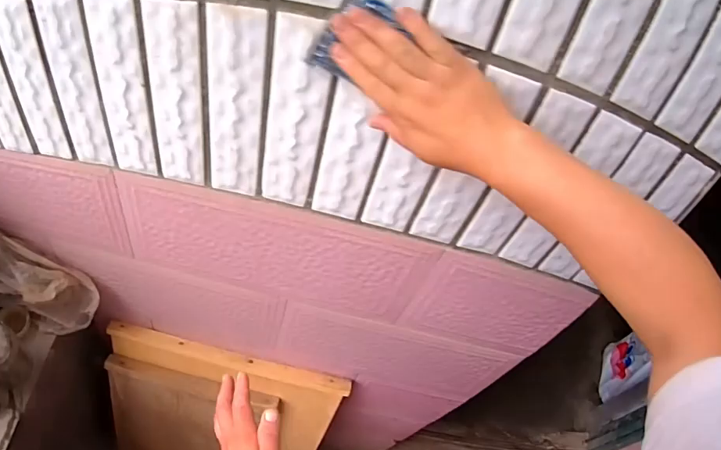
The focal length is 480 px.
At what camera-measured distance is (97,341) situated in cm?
88.5

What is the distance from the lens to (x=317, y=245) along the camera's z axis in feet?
1.919

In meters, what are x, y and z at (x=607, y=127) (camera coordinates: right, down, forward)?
(0.237, -0.090, 0.400)

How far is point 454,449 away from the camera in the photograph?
1410mm

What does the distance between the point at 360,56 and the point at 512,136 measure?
13.0 cm

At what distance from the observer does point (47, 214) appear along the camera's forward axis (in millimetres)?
601

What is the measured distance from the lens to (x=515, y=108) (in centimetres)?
39.3

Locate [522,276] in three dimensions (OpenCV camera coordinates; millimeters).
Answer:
(211, 61, 587)

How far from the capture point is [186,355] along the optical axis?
0.830 meters

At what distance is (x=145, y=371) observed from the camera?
83.0cm

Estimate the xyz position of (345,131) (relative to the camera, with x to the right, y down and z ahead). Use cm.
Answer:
(-1.2, -8.7, 44.4)

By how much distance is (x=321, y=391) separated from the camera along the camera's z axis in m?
0.860

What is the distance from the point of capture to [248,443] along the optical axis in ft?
1.440

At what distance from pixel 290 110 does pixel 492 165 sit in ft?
0.622

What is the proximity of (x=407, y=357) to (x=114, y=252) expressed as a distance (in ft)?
1.691
